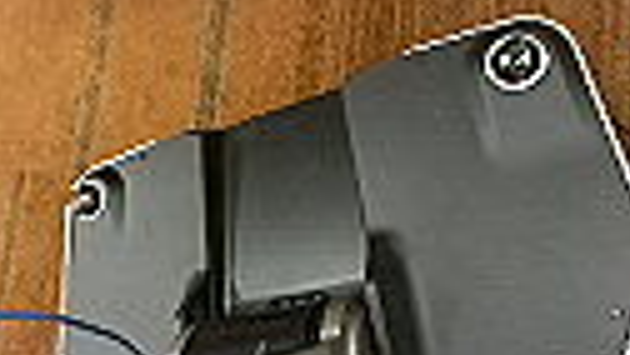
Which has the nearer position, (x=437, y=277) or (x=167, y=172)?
(x=437, y=277)

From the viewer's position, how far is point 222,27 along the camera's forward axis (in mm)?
902

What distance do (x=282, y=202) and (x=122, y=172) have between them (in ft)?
0.751

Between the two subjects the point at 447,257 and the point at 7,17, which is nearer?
the point at 447,257

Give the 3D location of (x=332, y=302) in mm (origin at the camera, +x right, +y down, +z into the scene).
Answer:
(15, 105, 378)

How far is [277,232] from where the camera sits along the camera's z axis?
51.3 cm

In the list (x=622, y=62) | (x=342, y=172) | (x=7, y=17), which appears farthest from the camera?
(x=7, y=17)

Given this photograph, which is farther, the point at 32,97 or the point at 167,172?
the point at 32,97

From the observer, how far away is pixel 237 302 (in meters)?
0.513

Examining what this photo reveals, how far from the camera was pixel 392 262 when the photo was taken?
1.359 feet

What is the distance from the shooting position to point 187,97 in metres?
0.913

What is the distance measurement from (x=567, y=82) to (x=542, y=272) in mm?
170

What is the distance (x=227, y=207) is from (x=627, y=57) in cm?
58.1

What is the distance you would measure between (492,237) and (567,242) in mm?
59

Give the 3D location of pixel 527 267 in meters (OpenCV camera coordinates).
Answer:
(0.179, 0.076, 0.372)

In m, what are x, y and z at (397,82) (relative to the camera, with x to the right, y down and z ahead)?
(0.085, -0.098, 0.461)

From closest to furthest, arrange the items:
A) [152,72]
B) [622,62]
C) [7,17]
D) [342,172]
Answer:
1. [342,172]
2. [622,62]
3. [152,72]
4. [7,17]

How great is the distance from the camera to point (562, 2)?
655mm

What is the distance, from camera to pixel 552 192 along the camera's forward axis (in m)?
0.379

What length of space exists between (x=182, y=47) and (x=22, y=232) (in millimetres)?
563

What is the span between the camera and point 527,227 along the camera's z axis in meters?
0.380

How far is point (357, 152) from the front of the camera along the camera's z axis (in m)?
0.461

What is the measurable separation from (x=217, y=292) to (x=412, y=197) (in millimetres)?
243
